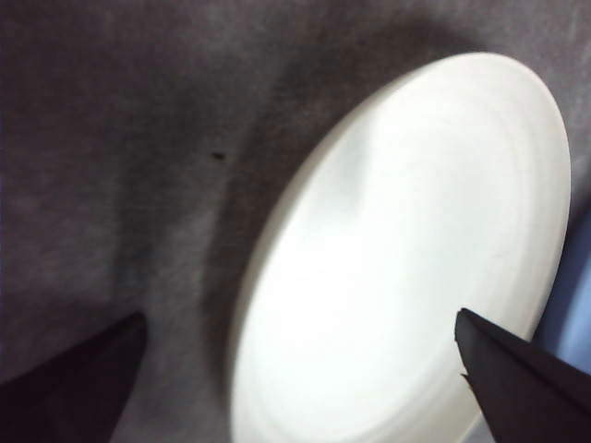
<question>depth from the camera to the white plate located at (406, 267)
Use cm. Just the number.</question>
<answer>19.7</answer>
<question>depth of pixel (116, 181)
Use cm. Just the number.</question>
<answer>11.3</answer>
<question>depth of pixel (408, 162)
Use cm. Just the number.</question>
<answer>17.6</answer>
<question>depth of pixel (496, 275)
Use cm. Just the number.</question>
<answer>25.1</answer>
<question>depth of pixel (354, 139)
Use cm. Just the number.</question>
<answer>15.5</answer>
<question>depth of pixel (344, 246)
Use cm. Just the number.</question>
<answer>16.9</answer>
